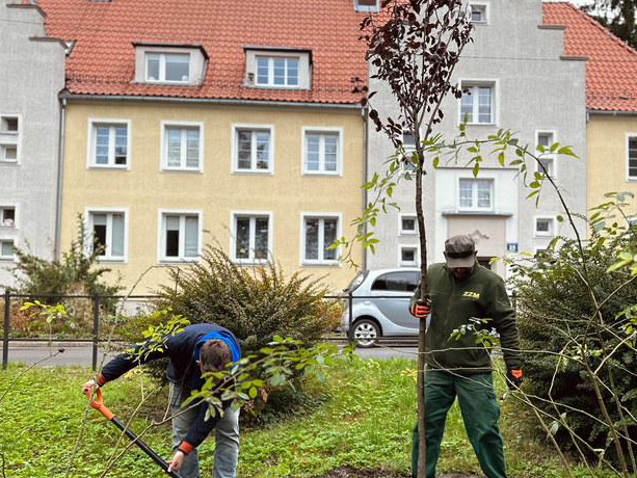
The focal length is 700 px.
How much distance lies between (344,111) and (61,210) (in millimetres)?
9489

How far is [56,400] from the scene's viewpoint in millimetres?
8426

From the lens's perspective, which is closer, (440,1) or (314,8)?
(440,1)

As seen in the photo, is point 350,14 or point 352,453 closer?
point 352,453

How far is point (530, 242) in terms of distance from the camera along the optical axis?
2214 cm

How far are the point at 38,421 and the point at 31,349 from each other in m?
4.56

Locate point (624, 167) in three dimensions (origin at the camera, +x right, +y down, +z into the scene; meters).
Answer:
(10.08, -2.35, 22.90)

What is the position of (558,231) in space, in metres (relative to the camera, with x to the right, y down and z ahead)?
(7.59, -0.25, 21.99)

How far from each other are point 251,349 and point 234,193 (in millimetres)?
15792

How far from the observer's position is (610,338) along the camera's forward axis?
5.72 meters

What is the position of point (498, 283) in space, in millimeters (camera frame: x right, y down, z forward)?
(1336, 328, 5175)

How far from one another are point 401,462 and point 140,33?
2286cm

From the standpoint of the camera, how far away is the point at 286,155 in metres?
23.0

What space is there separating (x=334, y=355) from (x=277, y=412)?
15.5ft

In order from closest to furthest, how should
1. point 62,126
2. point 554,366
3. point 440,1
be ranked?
point 440,1 < point 554,366 < point 62,126

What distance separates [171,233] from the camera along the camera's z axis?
22783 millimetres

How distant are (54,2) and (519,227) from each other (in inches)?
749

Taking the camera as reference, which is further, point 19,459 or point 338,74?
point 338,74

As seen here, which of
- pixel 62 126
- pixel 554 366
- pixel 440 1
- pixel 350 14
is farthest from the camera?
pixel 350 14

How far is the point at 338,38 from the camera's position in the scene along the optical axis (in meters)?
26.1

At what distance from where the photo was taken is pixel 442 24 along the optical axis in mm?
5102

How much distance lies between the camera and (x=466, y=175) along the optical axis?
886 inches

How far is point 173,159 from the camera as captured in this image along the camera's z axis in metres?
23.0
